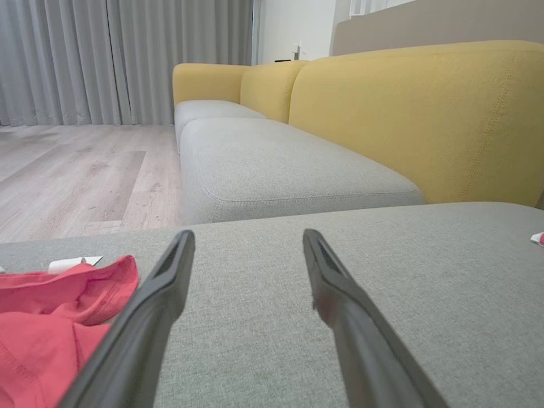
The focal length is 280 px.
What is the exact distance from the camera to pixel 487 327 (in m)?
0.222

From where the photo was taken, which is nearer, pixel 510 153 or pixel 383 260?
pixel 383 260

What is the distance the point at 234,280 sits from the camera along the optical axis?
0.817 ft

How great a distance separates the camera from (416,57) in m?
0.816

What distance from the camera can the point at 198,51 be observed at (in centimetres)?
313.0

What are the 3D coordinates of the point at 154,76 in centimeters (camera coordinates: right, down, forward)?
(-132.8, -145.1, 307.5)

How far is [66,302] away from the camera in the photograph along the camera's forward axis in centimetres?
19.2

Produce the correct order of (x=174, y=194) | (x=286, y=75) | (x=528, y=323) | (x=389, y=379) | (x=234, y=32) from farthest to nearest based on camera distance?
1. (x=234, y=32)
2. (x=286, y=75)
3. (x=174, y=194)
4. (x=528, y=323)
5. (x=389, y=379)

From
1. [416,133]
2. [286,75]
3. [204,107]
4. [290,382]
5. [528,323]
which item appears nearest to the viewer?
[290,382]

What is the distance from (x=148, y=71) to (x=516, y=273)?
3.551 metres

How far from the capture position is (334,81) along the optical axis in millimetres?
1165

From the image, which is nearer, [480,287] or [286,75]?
[480,287]

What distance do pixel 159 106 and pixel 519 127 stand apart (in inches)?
130.84

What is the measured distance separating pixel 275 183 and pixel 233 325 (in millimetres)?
428

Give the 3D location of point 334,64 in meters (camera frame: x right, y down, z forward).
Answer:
(0.261, -0.585, 1.205)

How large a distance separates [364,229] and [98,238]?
33.4cm

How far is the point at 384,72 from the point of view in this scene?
90.7 cm

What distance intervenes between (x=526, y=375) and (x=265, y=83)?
6.502 ft

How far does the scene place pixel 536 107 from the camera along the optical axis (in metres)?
0.617

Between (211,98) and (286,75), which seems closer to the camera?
(286,75)

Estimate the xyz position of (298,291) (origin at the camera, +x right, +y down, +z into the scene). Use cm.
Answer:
(2.3, 7.6, 24.1)

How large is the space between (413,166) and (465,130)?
0.495ft

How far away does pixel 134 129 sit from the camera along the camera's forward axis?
2.845 metres
